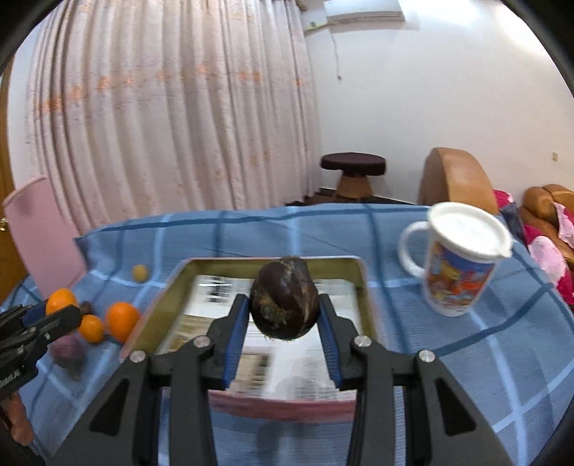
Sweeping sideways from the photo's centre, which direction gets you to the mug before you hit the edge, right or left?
right

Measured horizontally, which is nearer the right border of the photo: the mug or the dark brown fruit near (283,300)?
the mug

